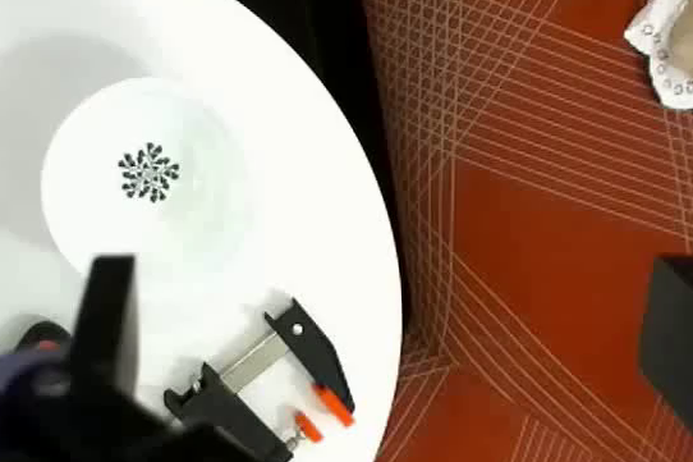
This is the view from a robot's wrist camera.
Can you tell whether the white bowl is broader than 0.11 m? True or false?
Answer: true
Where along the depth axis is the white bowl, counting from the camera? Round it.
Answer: approximately 0.68 m
